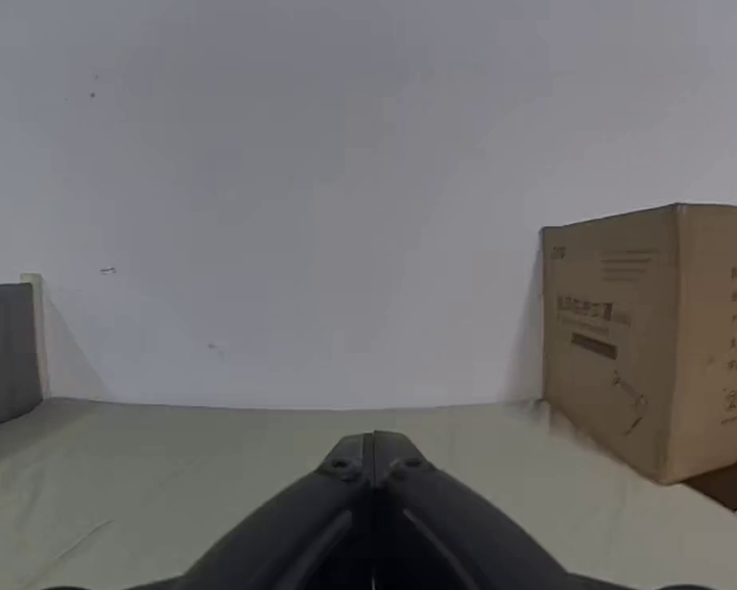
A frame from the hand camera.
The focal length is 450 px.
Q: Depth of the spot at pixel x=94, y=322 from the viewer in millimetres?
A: Roughly 1203mm.
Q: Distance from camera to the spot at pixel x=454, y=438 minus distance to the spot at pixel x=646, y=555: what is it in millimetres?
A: Roughly 505mm.
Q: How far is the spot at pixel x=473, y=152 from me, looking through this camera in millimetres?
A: Roughly 1201mm.
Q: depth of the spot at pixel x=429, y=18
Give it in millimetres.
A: Roughly 1166mm.
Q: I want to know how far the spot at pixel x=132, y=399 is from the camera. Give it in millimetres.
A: Roughly 1224mm.
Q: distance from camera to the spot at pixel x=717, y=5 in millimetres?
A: Roughly 1174mm.
